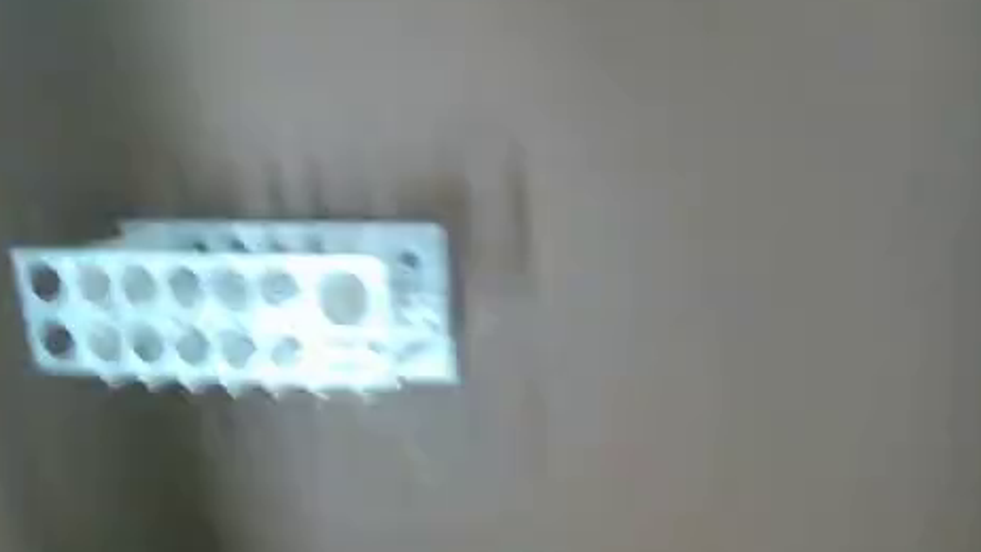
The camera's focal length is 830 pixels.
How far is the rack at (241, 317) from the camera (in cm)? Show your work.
Physical size: about 23.9 cm
Opposite edges: (22, 306), (451, 306)
Size in pixels = 451 - 22 = 429 px
Distance = focal length * physical size / size in pixels = 830 * 23.9 / 429 = 46.2 cm
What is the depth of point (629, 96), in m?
0.454
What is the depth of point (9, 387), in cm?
59.6
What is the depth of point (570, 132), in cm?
46.6
